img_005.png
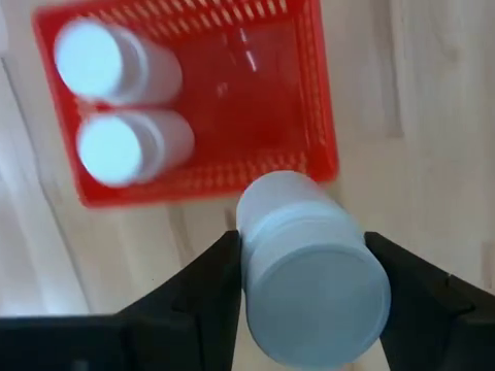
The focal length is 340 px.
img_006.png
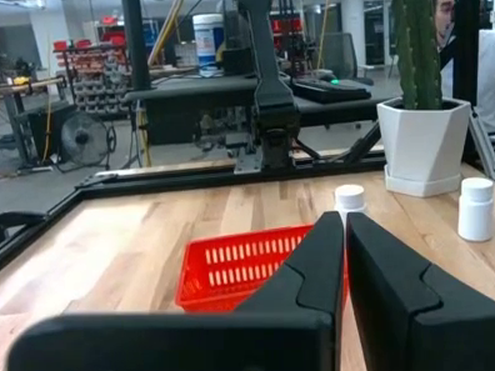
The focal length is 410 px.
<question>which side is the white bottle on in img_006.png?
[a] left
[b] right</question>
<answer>[b]</answer>
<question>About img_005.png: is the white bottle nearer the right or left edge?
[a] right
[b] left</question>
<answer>[b]</answer>
